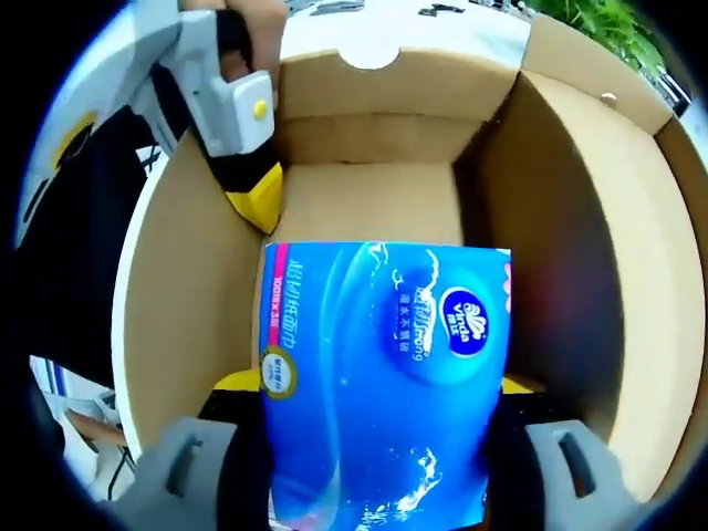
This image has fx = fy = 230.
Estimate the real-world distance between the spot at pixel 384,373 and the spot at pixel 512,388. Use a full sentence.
The actual distance between the spot at pixel 384,373 and the spot at pixel 512,388 is close to 58 mm.
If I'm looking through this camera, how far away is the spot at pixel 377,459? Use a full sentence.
The spot at pixel 377,459 is at a depth of 60 mm.
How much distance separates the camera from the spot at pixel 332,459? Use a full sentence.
Measured from the camera, the spot at pixel 332,459 is 61 mm away.
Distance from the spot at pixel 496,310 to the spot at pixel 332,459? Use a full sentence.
In the real scene, the spot at pixel 332,459 and the spot at pixel 496,310 are separated by 77 mm, point to point.
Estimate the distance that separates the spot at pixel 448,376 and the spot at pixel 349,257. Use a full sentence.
The spot at pixel 448,376 and the spot at pixel 349,257 sit about 50 mm from each other.
